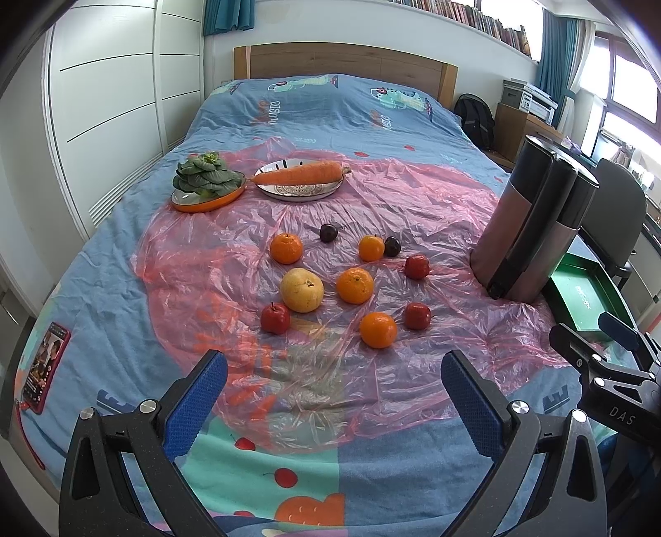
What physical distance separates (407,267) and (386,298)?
0.189 ft

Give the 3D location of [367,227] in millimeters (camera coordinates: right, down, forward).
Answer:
(57, -83, 400)

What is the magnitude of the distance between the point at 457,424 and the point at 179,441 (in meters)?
0.240

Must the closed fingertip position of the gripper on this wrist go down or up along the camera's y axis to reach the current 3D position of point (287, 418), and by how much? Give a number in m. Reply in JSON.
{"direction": "down", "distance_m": 0.094}

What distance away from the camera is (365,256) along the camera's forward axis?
35.4cm

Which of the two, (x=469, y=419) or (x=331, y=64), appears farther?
(x=331, y=64)

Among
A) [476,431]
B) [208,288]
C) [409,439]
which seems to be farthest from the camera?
[208,288]

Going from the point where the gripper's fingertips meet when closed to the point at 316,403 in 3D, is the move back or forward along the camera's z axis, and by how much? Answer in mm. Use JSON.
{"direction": "forward", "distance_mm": 87}

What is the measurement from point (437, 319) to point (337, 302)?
0.417 feet

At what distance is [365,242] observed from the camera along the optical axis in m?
0.350

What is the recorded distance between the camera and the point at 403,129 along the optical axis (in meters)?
1.031

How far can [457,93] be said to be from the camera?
4.387ft

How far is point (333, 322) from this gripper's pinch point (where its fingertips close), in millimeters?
157

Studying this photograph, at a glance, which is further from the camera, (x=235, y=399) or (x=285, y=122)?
(x=285, y=122)

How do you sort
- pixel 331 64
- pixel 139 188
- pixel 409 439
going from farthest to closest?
pixel 331 64
pixel 139 188
pixel 409 439

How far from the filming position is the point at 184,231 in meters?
0.372

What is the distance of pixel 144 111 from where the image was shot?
77.1 centimetres

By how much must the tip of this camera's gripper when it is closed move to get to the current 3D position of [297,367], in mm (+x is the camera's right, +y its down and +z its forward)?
(-35, 54, 114)

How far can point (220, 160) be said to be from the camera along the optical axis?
459 mm

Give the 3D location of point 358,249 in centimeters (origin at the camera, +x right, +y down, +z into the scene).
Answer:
(3.8, -4.2, 35.7)

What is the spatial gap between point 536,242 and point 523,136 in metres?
1.771

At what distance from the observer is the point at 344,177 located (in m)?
0.524

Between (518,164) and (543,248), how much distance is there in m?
0.119

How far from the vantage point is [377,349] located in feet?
0.859

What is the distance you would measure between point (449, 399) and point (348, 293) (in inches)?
6.56

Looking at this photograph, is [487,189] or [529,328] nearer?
[529,328]

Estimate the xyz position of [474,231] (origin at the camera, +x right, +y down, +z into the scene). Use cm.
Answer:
(27.2, -9.1, 42.1)
